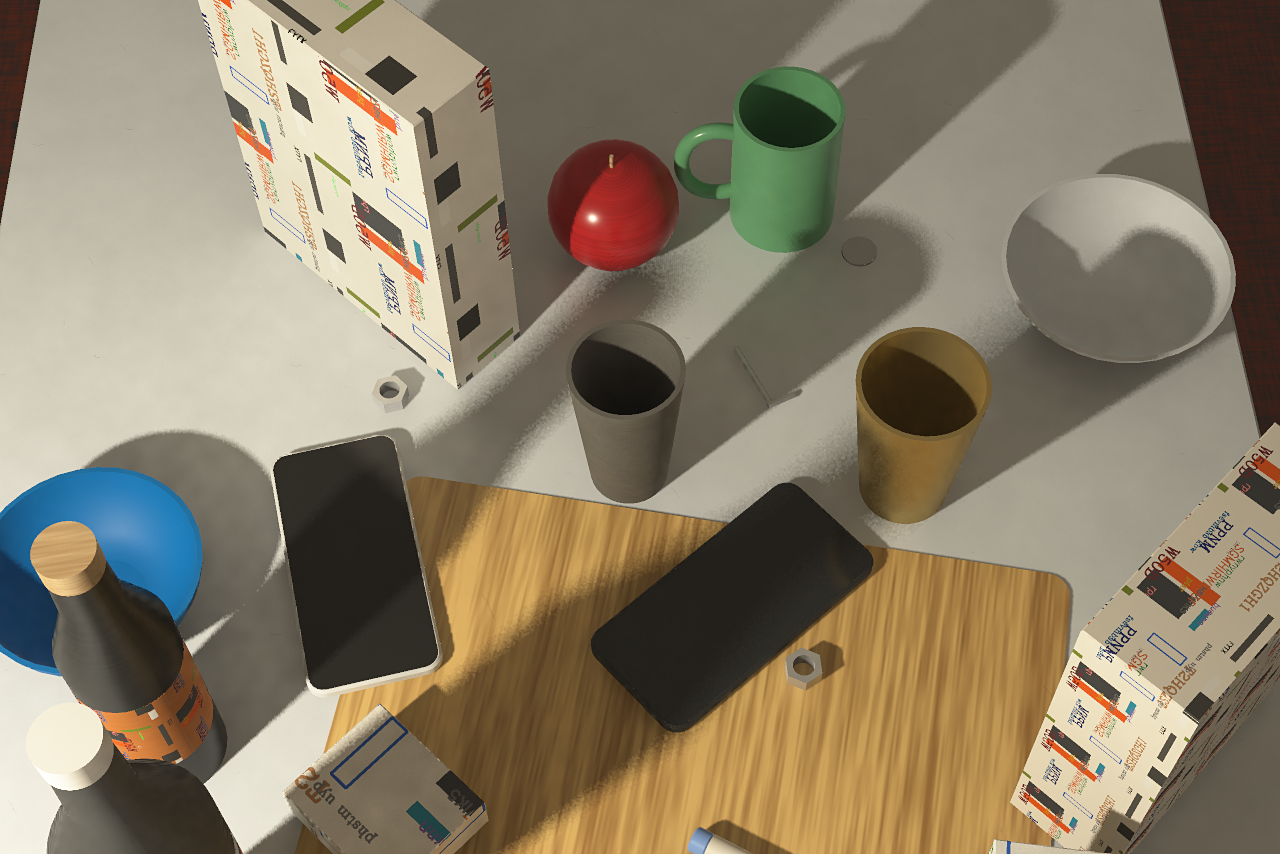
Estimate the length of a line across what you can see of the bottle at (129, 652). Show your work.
Real size ≈ 5.8 cm
Endpoints: (67, 684), (177, 629)
Apparent size = √((177 - 67)² + (684 - 629)²) = 123 px
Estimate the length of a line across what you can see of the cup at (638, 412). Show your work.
Real size ≈ 5.9 cm
Endpoints: (572, 401), (676, 419)
Apparent size = √((676 - 572)² + (419 - 401)²) = 106 px
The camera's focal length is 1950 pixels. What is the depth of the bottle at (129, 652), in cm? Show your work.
Depth = focal length · real size / apparent size = 1950 · 5.8 / 123 = 92.0 cm
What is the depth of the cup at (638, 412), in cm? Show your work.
Depth = focal length · real size / apparent size = 1950 · 5.9 / 106 = 108.5 cm
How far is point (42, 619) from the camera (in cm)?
112.0
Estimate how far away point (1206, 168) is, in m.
2.446
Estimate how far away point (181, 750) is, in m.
1.028
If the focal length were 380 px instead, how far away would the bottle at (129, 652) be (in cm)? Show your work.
Depth = focal length · real size / apparent size = 380 · 5.8 / 123 = 17.9 cm
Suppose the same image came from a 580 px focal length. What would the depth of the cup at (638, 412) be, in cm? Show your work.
Depth = focal length · real size / apparent size = 580 · 5.9 / 106 = 32.3 cm
